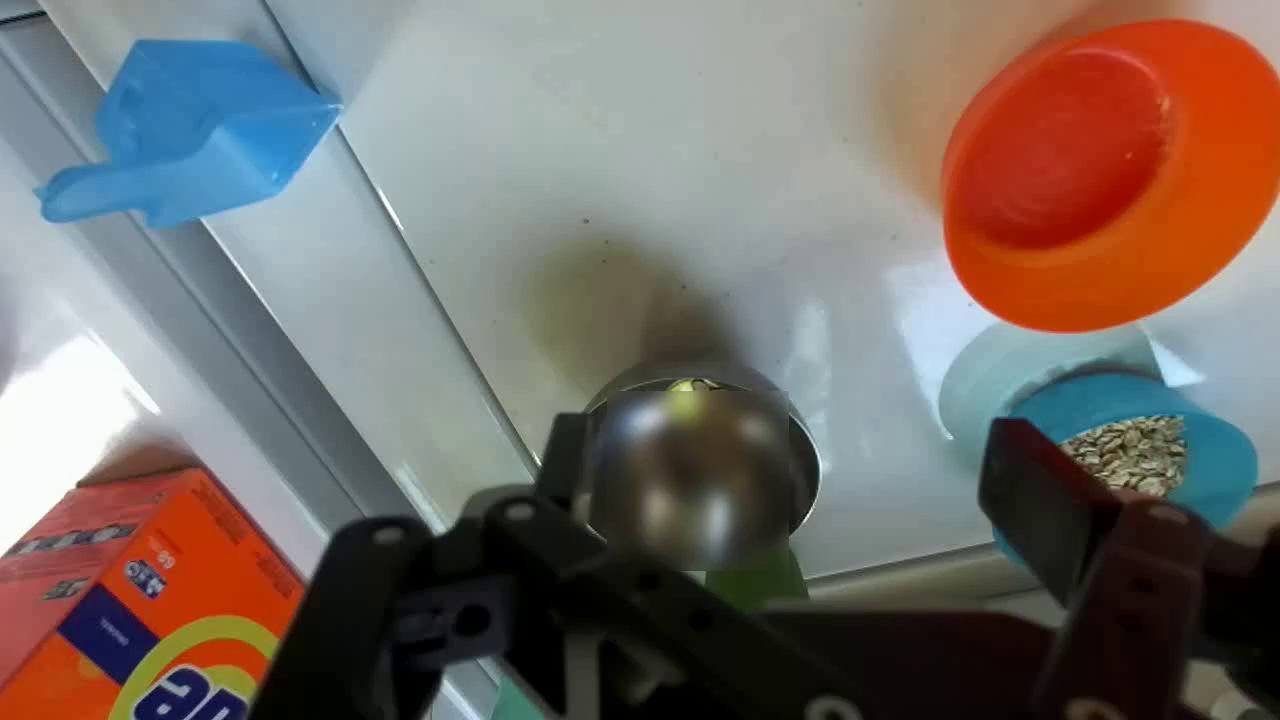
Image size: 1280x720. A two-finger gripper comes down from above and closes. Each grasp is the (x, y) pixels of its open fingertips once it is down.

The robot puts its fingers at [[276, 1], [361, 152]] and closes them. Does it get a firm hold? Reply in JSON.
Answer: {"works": false, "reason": "misses"}

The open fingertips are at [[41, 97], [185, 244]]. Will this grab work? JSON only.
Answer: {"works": true}

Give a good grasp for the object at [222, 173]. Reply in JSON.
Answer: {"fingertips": [[31, 101], [194, 237]]}

